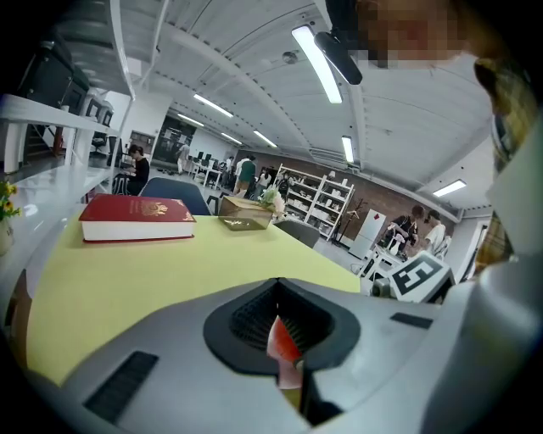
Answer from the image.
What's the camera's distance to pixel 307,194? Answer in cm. approx. 463.3cm
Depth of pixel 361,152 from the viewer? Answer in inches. approx. 105.5in
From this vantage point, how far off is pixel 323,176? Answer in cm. approx. 406.8cm
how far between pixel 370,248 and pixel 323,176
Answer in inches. approx. 111.2in
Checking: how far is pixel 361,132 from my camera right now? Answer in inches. approx. 79.4in
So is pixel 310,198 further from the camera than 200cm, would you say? yes
